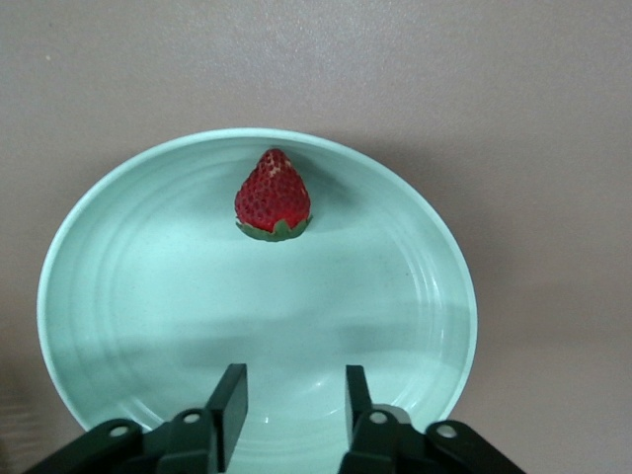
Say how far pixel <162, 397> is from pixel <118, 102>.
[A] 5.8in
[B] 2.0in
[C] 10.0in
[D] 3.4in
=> A
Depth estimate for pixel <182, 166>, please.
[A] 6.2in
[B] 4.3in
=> A
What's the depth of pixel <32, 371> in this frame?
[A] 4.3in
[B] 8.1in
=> B
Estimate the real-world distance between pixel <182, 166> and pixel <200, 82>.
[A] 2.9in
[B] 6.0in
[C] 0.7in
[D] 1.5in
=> D
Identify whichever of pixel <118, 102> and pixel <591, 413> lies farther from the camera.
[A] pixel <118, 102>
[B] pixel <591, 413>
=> B
